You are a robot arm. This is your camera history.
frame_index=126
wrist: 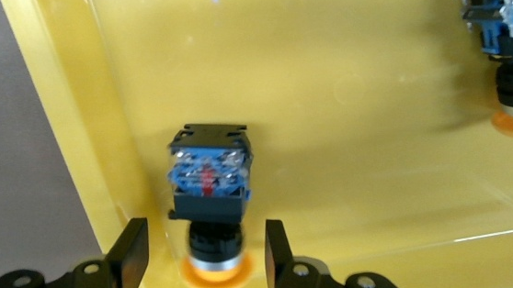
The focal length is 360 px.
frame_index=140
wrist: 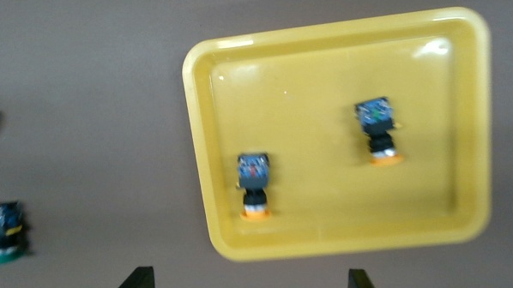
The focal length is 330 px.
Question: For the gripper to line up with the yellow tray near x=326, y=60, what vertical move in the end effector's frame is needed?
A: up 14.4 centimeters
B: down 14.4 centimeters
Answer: A

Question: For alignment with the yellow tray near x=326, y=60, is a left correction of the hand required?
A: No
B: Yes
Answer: A

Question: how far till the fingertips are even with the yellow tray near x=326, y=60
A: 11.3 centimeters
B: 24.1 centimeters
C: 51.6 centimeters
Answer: B

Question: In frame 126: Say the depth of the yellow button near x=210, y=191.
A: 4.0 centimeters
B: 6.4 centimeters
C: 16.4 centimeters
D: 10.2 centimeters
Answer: C

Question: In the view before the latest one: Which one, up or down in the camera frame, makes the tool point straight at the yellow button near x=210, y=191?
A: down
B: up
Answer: B

